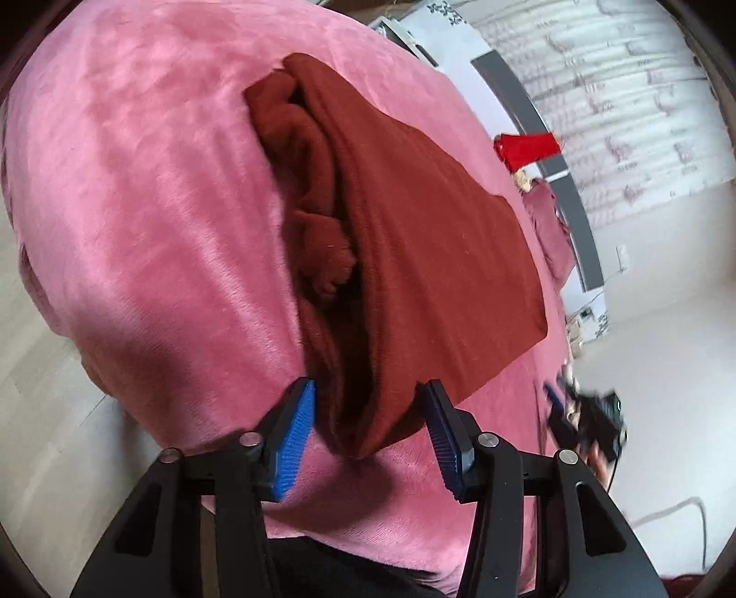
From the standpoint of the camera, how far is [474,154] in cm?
45.6

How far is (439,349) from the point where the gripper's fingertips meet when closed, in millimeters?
41

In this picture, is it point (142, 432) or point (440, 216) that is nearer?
point (142, 432)

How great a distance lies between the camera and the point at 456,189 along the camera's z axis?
0.231 metres

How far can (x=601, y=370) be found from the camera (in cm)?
169.9

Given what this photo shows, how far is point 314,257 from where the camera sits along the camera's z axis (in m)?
0.108

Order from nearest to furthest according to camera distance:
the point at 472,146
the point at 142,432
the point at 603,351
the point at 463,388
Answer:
the point at 142,432 → the point at 463,388 → the point at 472,146 → the point at 603,351

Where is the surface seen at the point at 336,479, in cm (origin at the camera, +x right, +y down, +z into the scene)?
(-1.3, 7.3, 10.2)

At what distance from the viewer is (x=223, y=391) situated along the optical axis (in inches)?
3.20

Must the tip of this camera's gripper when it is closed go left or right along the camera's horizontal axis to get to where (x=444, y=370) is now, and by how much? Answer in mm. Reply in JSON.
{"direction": "right", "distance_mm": 40}

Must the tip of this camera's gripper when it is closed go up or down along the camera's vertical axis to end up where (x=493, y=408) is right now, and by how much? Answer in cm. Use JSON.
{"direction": "down", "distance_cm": 5.9}

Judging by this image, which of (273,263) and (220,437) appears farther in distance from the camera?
(273,263)

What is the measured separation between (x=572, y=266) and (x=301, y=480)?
2043mm

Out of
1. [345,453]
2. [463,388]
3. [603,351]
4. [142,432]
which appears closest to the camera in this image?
[142,432]

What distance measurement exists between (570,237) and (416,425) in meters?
2.118

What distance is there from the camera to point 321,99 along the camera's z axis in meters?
0.116

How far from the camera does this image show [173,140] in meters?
0.077

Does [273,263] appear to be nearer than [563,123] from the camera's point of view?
Yes

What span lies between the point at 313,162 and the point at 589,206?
211.8 centimetres

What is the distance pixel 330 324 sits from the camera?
11.3cm

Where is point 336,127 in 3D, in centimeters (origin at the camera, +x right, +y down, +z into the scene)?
(-1.5, -8.7, 11.6)

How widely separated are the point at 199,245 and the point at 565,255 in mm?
1970

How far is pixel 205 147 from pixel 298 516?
0.155m

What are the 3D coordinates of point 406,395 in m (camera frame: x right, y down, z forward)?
(0.016, 0.037, 0.113)

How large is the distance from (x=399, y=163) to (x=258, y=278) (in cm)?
11.9

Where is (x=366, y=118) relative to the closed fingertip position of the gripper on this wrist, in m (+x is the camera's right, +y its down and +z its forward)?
(-0.001, -0.152, 0.016)

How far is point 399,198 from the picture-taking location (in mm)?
150
